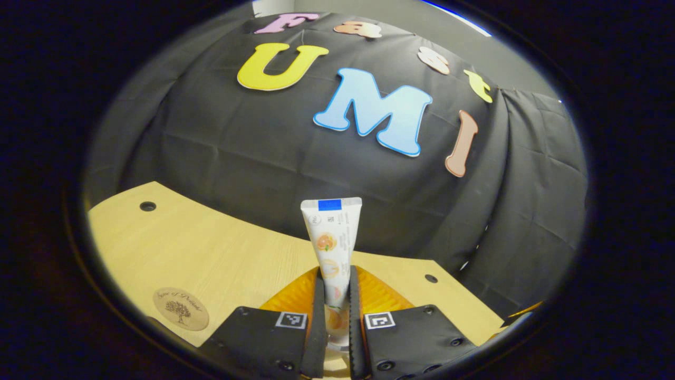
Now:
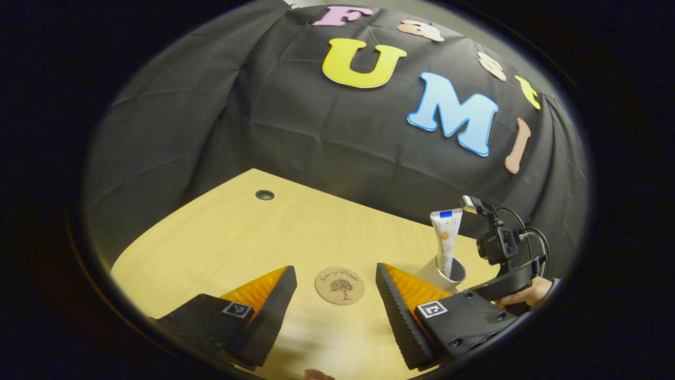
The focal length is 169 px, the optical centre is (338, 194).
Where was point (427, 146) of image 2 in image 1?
[338, 150]
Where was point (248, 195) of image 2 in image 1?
[132, 205]
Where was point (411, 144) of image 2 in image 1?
[316, 149]
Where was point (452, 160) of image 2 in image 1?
[370, 164]
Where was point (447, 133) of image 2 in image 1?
[362, 132]
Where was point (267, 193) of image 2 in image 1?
[151, 205]
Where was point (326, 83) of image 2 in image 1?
[236, 89]
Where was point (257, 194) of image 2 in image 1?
[142, 205]
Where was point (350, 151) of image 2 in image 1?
[245, 160]
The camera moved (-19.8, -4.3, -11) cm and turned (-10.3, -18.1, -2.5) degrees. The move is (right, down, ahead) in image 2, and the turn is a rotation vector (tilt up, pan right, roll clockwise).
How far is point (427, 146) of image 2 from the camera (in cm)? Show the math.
Same point in image 1: (338, 150)
Lens distortion: too large to triangulate
Depth by eye ≈ 62.1 cm
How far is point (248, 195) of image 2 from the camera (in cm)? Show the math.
Same point in image 1: (132, 205)
Lens distortion: too large to triangulate
Depth by eye ≈ 46.3 cm
